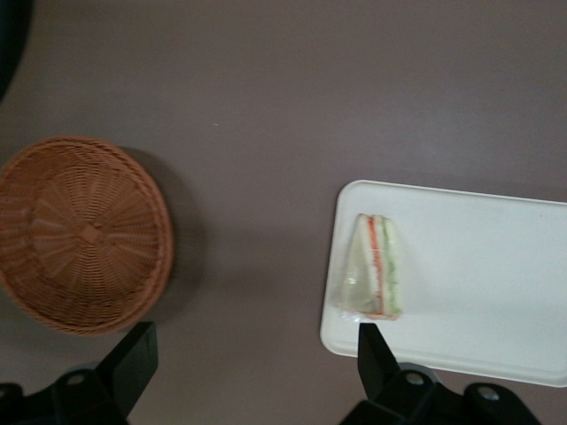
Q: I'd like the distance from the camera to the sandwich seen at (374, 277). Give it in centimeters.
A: That's 49.8cm.
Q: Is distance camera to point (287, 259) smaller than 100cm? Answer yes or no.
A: yes
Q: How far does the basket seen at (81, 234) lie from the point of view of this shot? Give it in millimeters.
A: That's 530mm.
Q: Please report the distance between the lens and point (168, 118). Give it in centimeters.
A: 51.0cm or so.
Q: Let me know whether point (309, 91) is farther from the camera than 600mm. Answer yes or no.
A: no
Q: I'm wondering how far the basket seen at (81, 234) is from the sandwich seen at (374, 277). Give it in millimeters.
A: It comes to 451mm.
